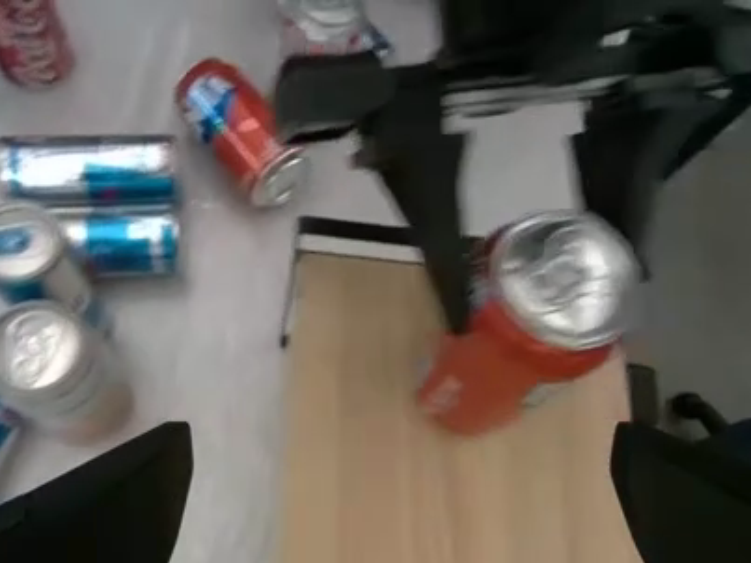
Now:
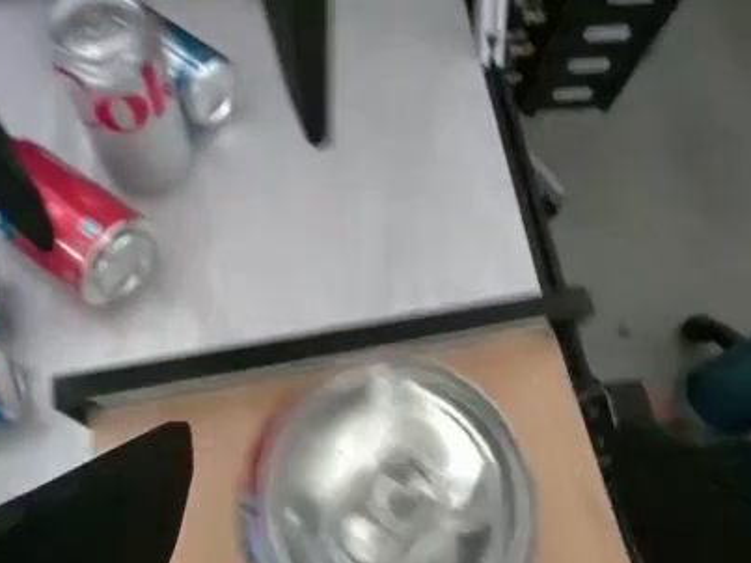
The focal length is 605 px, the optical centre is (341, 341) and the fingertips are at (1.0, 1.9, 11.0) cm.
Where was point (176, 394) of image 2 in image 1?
[355, 255]
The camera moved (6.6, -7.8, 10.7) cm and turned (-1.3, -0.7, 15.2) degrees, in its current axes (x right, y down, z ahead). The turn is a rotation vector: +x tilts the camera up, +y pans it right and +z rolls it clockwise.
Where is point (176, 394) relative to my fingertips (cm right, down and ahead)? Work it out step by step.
In image 1: (355, 255)
Lens distortion: small
Corrected for the turn = (355, 255) rotated by (1.3, 0.7, -15.2) degrees = (337, 239)
Shift in x = 337 − 176 = 161 px
Pixels from centre = 337 − 341 = -4 px
Depth = (focal length × move right − pixels from centre × move ahead) / shift = (605 × 6.6 − (-4) × 10.7) / 161 = (3993 − (-42.8)) / 161 = 4035.8 / 161 = 25.1 cm
Right of the camera = (x − centre x) × depth / focal length = (176 − 341) × 25.1 / 605 = -6.8 cm
Down from the camera = (y − centre y) × depth / focal length = (394 − 341) × 25.1 / 605 = 2.2 cm
From the fingertips = (right, down, depth) − fingertips = (-6.8, 2.2, 25.1) − (1.0, 1.9, 11.0) = (-7.8, 0.3, 14.1) cm
Would the fingertips close on that exact spot? no
